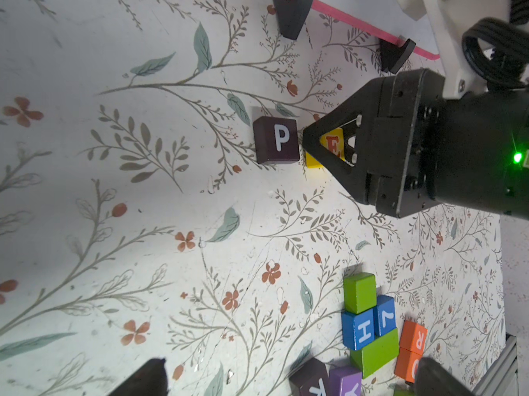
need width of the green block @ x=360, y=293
About 34 millimeters.
